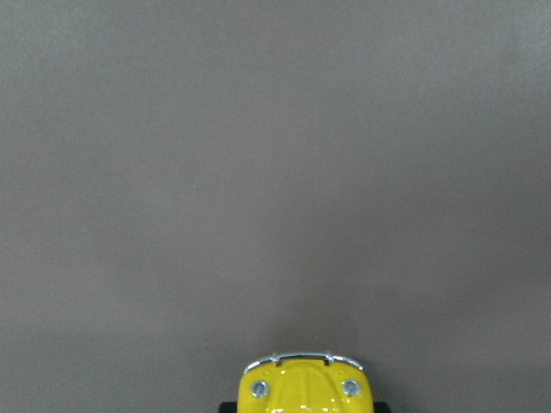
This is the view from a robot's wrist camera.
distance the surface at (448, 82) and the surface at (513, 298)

roughly 9.3 centimeters

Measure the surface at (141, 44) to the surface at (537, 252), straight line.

roughly 17.9 centimeters

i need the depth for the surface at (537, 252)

roughly 16.4 centimeters

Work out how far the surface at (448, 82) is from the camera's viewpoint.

roughly 15.7 centimeters

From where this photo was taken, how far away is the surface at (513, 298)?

roughly 16.6 centimeters

